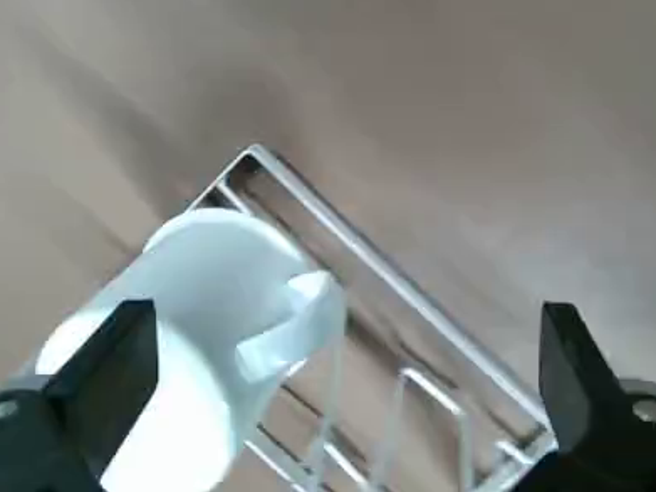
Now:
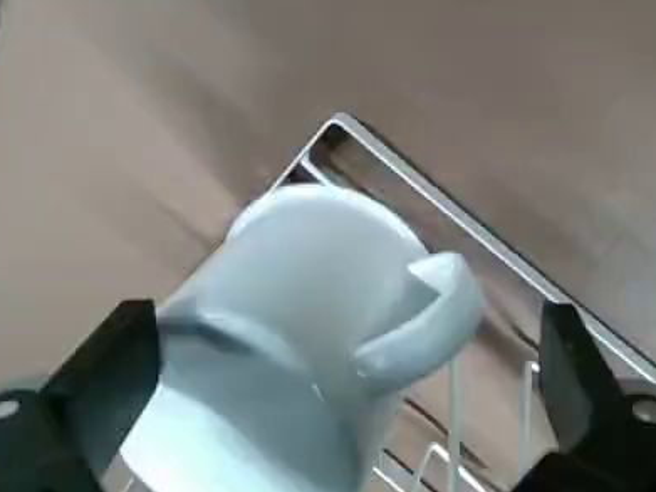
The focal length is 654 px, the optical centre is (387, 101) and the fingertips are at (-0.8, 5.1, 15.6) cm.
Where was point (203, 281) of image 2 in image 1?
[120, 288]
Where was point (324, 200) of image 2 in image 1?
[227, 221]
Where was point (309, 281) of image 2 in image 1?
[212, 288]
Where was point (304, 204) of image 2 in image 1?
[211, 223]
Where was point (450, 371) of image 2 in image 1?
[334, 371]
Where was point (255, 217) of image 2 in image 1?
[170, 232]
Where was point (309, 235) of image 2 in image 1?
[214, 250]
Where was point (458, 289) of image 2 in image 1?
[323, 298]
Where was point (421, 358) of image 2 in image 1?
[288, 354]
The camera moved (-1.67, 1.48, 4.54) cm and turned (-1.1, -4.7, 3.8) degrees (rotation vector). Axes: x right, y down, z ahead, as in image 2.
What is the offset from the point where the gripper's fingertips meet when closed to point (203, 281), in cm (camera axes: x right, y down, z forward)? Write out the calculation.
Match in image 1: (120, 288)
Lens distortion: small
With the camera's turn undone = (120, 288) rotated by (1.1, 4.7, -3.8) degrees = (194, 284)
Parallax in x = 194 - 203 = -9 px, too small to triangulate
Depth by eye ≈ 15.9 cm
Right of the camera = (x - centre x) × depth / focal length = (203 - 387) × 15.9 / 654 = -4.5 cm
Down from the camera = (y - centre y) × depth / focal length = (281 - 101) × 15.9 / 654 = 4.4 cm
From the fingertips = (right, down, depth) - fingertips = (-4.5, 4.4, 15.9) - (-0.8, 5.1, 15.6) = (-3.7, -0.7, 0.3) cm
If I closed now, would that point be between the fingertips? maybe
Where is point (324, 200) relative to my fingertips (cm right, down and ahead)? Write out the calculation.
Match in image 1: (227, 221)
Lens distortion: small
With the camera's turn undone = (227, 221) rotated by (1.1, 4.7, -3.8) degrees = (291, 215)
Parallax in x = 291 - 324 = -33 px
Pixels from centre = 291 - 387 = -96 px
Depth = (focal length × move right - pixels from centre × move ahead) / parallax = (654 × (-1.67) - (-96) × 4.54) / (-33) = (-1092.18 - (-435.84)) / (-33) = -656.34 / (-33) = 19.9 cm
Right of the camera = (x - centre x) × depth / focal length = (324 - 387) × 19.9 / 654 = -1.9 cm
Down from the camera = (y - centre y) × depth / focal length = (200 - 101) × 19.9 / 654 = 3.0 cm
From the fingertips = (right, down, depth) - fingertips = (-1.9, 3.0, 19.9) - (-0.8, 5.1, 15.6) = (-1.1, -2.1, 4.3) cm
If I closed now, would that point be between the fingertips? no
